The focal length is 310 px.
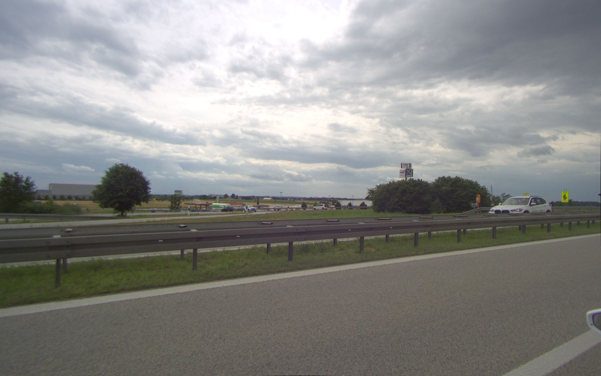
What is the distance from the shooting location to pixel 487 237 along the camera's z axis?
9.99 m

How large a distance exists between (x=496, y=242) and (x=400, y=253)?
3.96m

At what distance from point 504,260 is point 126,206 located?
49.1 m

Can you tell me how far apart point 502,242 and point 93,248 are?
1027 cm

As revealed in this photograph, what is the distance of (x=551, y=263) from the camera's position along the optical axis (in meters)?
6.64

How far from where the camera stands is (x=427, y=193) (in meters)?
48.4

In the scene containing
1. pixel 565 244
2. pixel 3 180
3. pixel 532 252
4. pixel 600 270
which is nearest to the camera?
pixel 600 270

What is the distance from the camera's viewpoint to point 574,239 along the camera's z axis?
9.97m

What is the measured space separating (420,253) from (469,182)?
4770 centimetres

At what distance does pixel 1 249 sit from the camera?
4155 millimetres

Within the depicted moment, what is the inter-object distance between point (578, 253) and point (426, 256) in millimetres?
4124

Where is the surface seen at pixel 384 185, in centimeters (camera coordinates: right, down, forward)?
(1347, -70, 5074)

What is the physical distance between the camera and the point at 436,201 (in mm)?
46601

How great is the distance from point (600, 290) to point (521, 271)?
1192 mm

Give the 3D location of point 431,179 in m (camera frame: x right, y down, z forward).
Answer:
(20.48, -1.65, 49.23)

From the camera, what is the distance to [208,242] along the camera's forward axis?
5446 millimetres

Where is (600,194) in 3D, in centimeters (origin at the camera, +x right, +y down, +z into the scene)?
(5570, 76, 5766)

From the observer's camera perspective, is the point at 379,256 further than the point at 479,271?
Yes

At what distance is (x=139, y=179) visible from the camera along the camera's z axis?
44.7 meters

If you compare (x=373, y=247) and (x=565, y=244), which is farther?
(x=565, y=244)

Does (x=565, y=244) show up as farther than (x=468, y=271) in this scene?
Yes

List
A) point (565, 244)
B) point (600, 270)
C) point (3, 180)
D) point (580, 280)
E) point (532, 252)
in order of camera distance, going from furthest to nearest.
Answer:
point (3, 180), point (565, 244), point (532, 252), point (600, 270), point (580, 280)

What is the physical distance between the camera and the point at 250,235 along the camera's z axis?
5.91 metres
